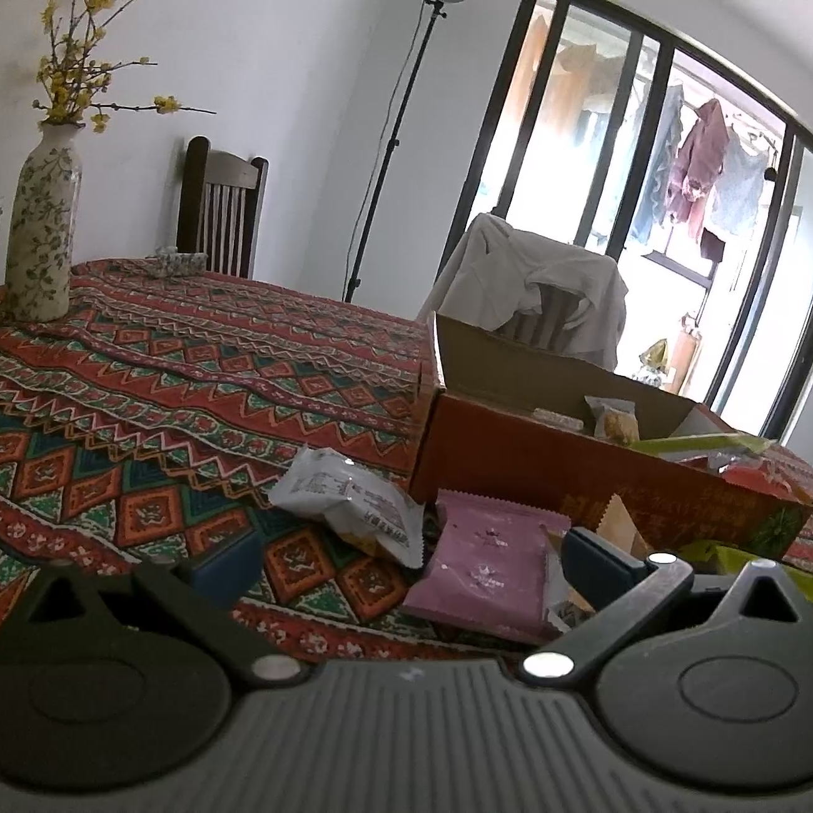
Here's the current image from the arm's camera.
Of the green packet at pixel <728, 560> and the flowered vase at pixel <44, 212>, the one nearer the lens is the green packet.
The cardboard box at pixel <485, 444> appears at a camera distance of 247 mm.
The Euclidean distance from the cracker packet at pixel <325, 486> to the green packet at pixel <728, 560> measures 240 mm.
